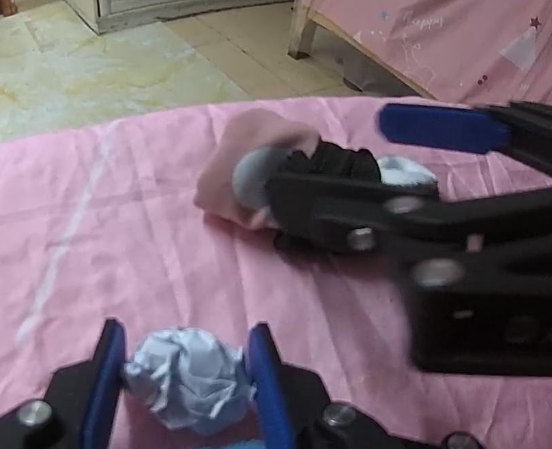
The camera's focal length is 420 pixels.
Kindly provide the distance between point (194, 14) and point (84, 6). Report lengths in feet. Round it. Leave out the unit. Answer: 2
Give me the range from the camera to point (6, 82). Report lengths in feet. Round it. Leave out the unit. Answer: 4
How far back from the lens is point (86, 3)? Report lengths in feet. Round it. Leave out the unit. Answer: 5
